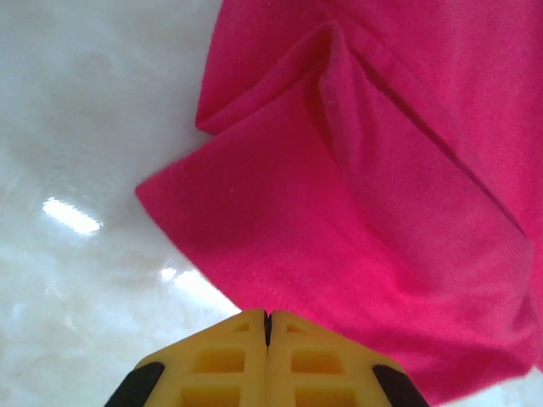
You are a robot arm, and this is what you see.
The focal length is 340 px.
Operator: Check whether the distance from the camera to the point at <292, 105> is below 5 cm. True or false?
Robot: false
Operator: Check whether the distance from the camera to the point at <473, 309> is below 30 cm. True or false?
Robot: true
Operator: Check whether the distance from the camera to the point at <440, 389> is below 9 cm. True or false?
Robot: false
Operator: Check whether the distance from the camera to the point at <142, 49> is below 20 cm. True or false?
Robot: true
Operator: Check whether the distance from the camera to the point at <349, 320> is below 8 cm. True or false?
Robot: false
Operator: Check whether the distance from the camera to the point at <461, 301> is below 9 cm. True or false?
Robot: false
